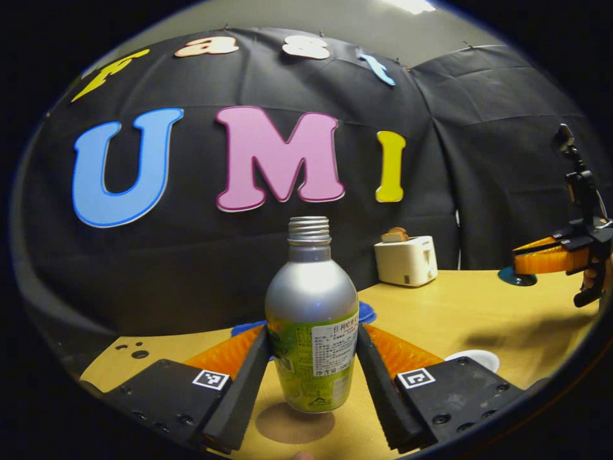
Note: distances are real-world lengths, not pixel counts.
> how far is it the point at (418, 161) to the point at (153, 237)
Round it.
41 in.
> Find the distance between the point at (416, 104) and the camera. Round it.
33 in.
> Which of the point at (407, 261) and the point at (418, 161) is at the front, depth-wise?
The point at (407, 261).
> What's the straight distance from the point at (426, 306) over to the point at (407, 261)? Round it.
8 in.
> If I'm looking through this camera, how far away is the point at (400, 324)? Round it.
14 in.
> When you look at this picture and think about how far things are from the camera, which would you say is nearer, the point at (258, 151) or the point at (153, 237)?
The point at (153, 237).
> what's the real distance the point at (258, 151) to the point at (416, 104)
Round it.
41 in.
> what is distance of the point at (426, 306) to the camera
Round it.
16 in.
